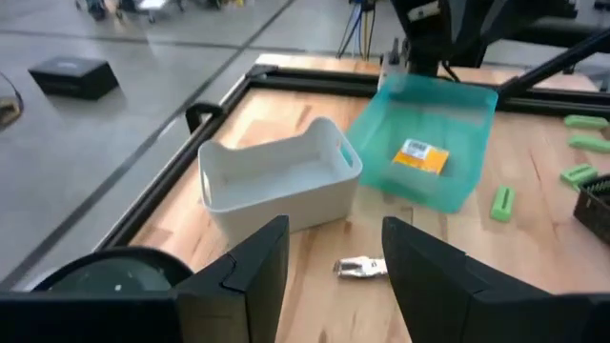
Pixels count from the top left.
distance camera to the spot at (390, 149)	518 millimeters
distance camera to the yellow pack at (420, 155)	488 millimeters
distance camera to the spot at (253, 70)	710 millimeters
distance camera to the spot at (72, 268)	216 millimeters
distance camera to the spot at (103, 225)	1439 millimeters
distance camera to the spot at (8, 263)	1313 millimeters
